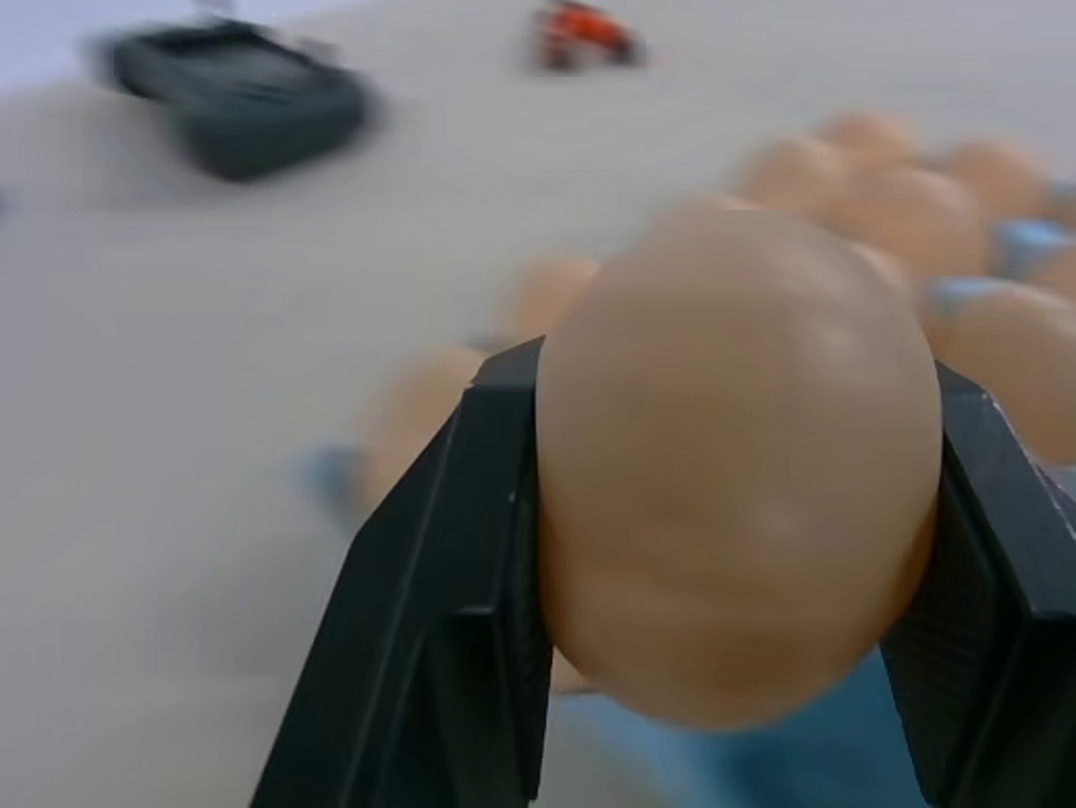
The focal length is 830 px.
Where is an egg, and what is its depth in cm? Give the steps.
Pixel: (740, 401)
Edges: (541, 469), (937, 469)
Span in the image = 937 - 541 = 396 px
True span ≈ 3.3 cm
Depth = focal length * true span / span in the image = 830 * 3.3 / 396 = 6.9 cm
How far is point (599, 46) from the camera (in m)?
0.529
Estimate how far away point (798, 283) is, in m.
0.069
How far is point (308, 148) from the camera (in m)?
0.397
